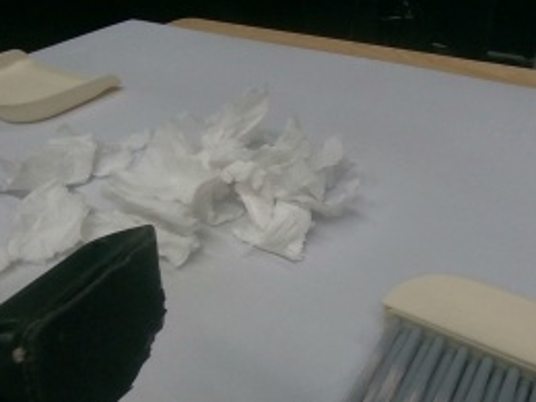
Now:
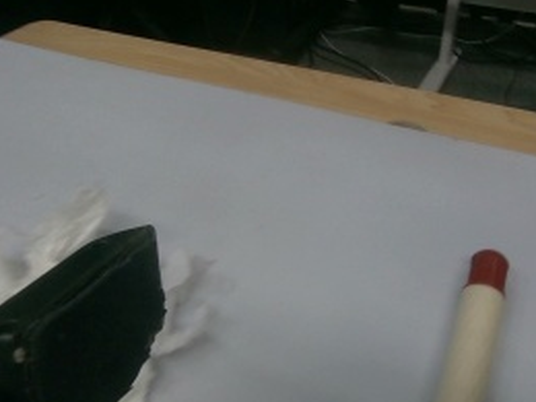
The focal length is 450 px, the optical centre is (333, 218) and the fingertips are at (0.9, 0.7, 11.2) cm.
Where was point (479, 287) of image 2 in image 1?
out of view
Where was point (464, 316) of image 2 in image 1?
out of view
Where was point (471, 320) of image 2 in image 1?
out of view
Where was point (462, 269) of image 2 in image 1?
out of view
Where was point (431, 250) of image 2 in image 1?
out of view
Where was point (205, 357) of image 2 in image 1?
[352, 226]
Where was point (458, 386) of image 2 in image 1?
out of view
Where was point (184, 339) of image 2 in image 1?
[338, 206]
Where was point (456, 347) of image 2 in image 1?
out of view
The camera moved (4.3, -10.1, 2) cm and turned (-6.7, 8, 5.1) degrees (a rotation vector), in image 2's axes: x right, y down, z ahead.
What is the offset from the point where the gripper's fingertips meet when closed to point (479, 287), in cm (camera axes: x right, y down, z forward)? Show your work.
In image 1: out of view, so can't triangulate
Depth: about 24.3 cm
Right of the camera = (x - centre x) * depth / focal length = (479 - 333) * 24.3 / 450 = 7.9 cm
Down from the camera = (y - centre y) * depth / focal length = (287 - 218) * 24.3 / 450 = 3.7 cm
Offset = (right, down, depth) - fingertips = (7.9, 3.7, 24.3) - (0.9, 0.7, 11.2) = (7.0, 3.0, 13.1) cm
Between the fingers? no
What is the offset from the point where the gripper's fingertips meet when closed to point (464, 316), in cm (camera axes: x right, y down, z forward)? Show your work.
In image 1: out of view, so can't triangulate
Depth: about 23.7 cm
Right of the camera = (x - centre x) * depth / focal length = (464 - 333) * 23.7 / 450 = 6.9 cm
Down from the camera = (y - centre y) * depth / focal length = (316 - 218) * 23.7 / 450 = 5.2 cm
Offset = (right, down, depth) - fingertips = (6.9, 5.2, 23.7) - (0.9, 0.7, 11.2) = (6.0, 4.5, 12.5) cm
Between the fingers? no
